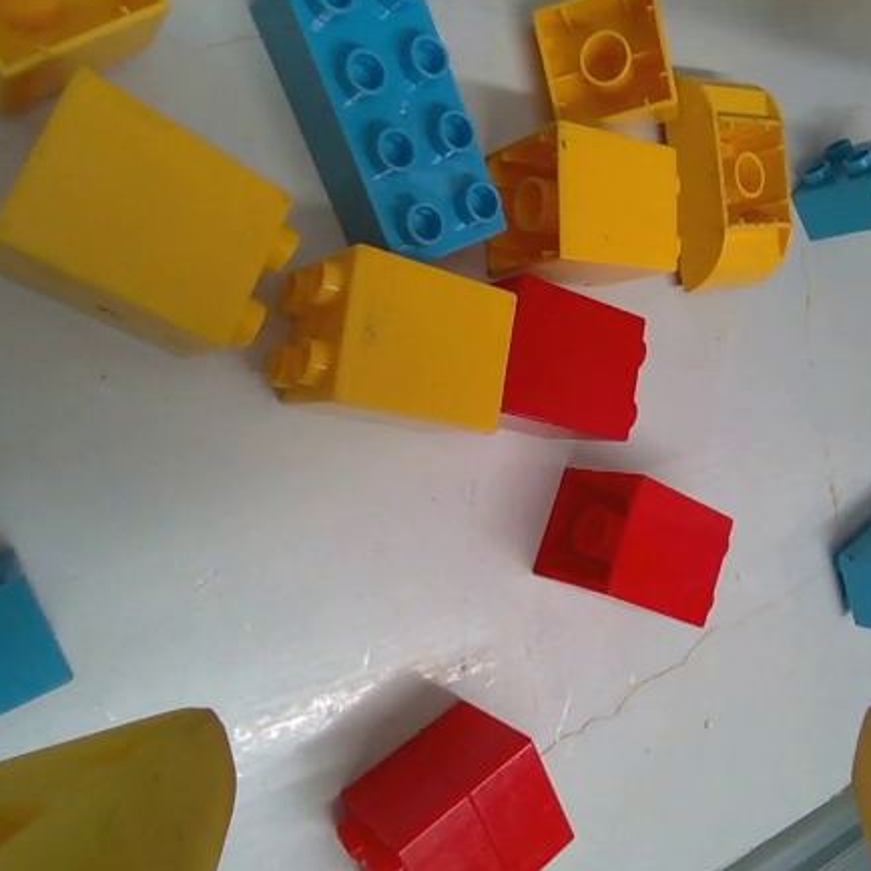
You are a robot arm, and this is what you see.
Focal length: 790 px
The arm nudges the big red block at column 629, row 536 directly toward the yellow brick at column 133, row 223. In which image direction does the big red block at column 629, row 536 move, right or left?
left

If every pixel's x is replaced by the image width minus x, which side of the big red block at column 629, row 536 does the yellow brick at column 133, row 223 land on, right or left?
right

With focus locked on the yellow brick at column 133, row 223, does the big red block at column 629, row 536 sit in front of the focus or behind the focus?
behind the focus

